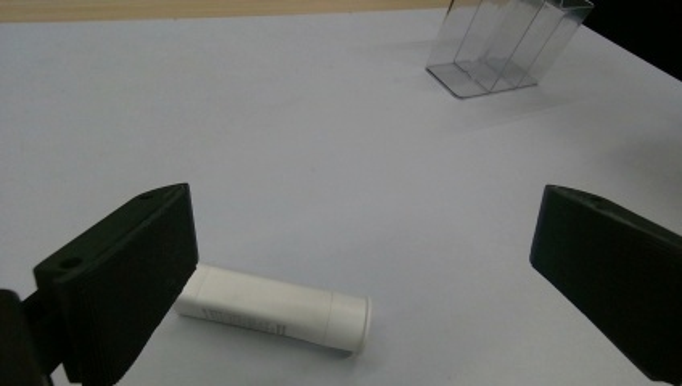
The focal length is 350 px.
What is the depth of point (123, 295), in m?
0.06
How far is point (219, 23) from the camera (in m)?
0.35
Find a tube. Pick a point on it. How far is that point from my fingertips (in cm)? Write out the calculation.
Where the fingertips would meet: at (372, 199), depth ≈ 11.2 cm
Tube: at (275, 311), depth ≈ 15.5 cm
Forward = object depth − fingertip depth = 15.5 − 11.2 = 4.3 cm
Right of the fingertips ≈ -3.9 cm
Down from the fingertips ≈ 5.0 cm
Straight-line distance = √(forward² + right² + down²) = √(4.3² + (-3.9)² + 5.0²) = 7.7 cm
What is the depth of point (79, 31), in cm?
29.7
